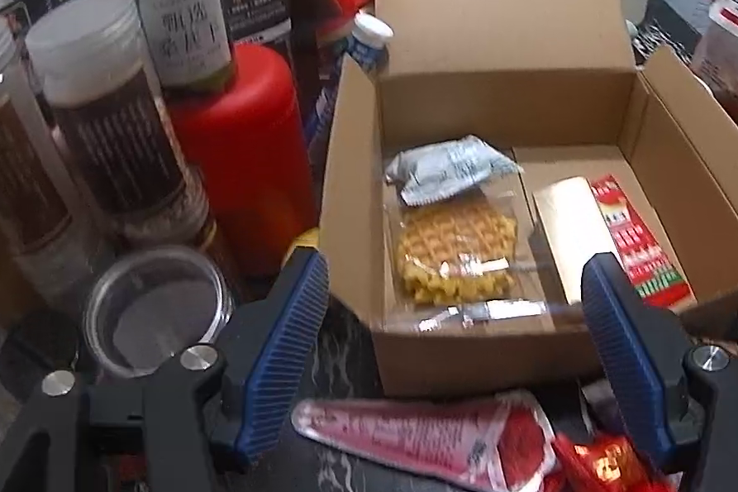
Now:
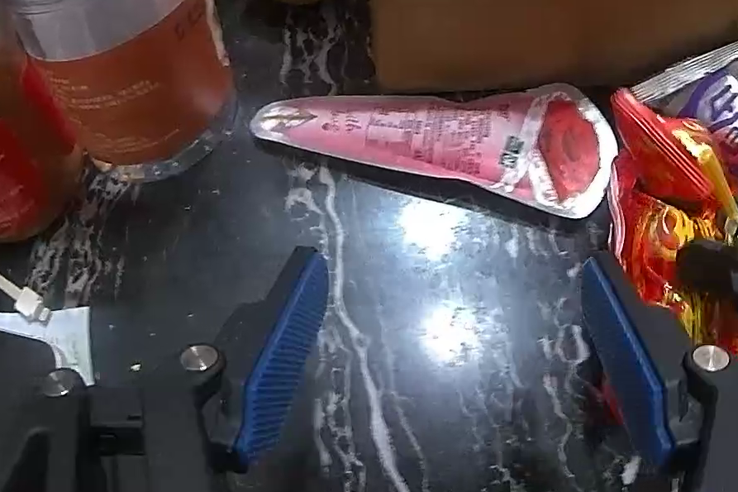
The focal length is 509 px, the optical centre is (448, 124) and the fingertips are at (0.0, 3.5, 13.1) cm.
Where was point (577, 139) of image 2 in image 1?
[528, 440]
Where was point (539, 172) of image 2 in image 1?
[495, 467]
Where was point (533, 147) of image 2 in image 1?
[494, 448]
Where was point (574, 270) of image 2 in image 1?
out of view
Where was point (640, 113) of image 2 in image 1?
[567, 446]
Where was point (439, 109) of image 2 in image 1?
[426, 418]
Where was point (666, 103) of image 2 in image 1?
[604, 409]
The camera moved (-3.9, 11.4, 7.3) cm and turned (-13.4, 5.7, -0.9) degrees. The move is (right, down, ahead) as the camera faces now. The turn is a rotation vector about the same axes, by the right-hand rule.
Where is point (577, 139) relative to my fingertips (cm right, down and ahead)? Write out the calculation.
Same point in image 1: (528, 440)
Lens distortion: too large to triangulate
Depth: about 21.7 cm
Right of the camera = (x - centre x) * depth / focal length = (577 - 448) * 21.7 / 509 = 5.5 cm
Down from the camera = (y - centre y) * depth / focal length = (139 - 124) * 21.7 / 509 = 0.6 cm
Offset = (right, down, depth) - fingertips = (5.5, 0.6, 21.7) - (0.0, 3.5, 13.1) = (5.5, -2.9, 8.6) cm
Between the fingers? no
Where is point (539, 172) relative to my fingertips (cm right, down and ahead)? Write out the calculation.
Same point in image 1: (495, 467)
Lens distortion: too large to triangulate
Depth: about 20.5 cm
Right of the camera = (x - centre x) * depth / focal length = (539 - 448) * 20.5 / 509 = 3.7 cm
Down from the camera = (y - centre y) * depth / focal length = (172 - 124) * 20.5 / 509 = 1.9 cm
Offset = (right, down, depth) - fingertips = (3.7, 1.9, 20.5) - (0.0, 3.5, 13.1) = (3.7, -1.6, 7.4) cm
Between the fingers? no
